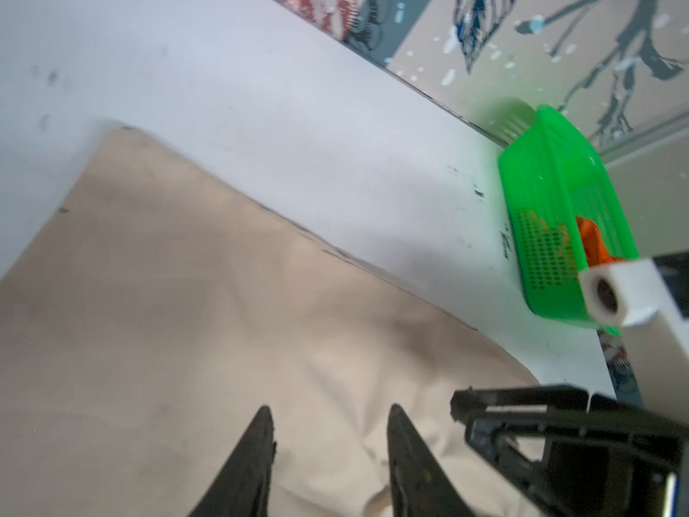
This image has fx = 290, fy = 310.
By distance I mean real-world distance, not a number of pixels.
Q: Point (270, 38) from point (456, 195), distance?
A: 32.8 cm.
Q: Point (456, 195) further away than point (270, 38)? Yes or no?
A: Yes.
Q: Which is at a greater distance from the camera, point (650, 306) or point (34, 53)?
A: Point (34, 53).
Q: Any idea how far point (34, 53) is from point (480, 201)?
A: 54.9 cm.
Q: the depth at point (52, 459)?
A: 15.0 cm.
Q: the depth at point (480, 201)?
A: 50.2 cm.
